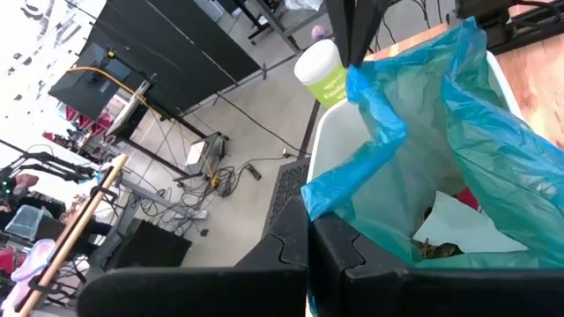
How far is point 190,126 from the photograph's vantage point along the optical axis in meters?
3.23

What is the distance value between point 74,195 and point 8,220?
1.274 feet

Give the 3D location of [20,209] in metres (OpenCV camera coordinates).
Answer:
(-1.711, 0.309, 1.831)

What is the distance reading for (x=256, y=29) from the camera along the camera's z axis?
4352 mm

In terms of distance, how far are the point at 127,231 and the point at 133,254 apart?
22.5 centimetres

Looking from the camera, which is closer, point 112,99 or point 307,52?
point 307,52

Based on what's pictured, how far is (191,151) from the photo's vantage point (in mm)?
3351

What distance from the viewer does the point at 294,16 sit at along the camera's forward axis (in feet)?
8.87

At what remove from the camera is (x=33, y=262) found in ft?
5.97

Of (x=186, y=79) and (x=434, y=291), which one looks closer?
(x=434, y=291)

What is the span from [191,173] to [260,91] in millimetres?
1266

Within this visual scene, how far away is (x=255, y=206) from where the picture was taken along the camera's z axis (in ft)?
7.29

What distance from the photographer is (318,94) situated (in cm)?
65.3

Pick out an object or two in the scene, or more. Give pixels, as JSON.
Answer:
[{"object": "bag", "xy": [441, 131]}, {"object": "trash", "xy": [445, 231]}]

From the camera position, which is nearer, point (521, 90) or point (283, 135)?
point (521, 90)

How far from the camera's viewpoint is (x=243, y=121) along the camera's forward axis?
3.27 meters

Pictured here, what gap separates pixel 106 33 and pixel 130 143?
174.7 cm

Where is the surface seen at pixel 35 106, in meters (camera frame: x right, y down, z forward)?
(-3.575, -0.797, 4.055)
